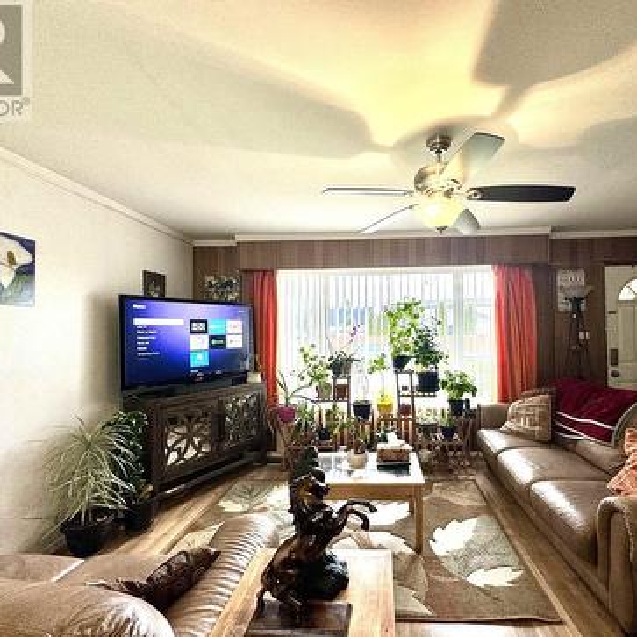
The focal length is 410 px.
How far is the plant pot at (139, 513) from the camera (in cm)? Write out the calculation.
Edge pixels: (140, 499), (140, 533)
Real size ≈ 23.4 cm
Size in pixels = 533 - 499 = 34 px
Depth = focal length · real size / size in pixels = 410 · 23.4 / 34 = 282.2 cm
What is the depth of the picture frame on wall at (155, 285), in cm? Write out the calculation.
Edge pixels: (154, 271), (154, 297)
Real size ≈ 24.7 cm
Size in pixels = 297 - 271 = 26 px
Depth = focal length · real size / size in pixels = 410 · 24.7 / 26 = 389.5 cm
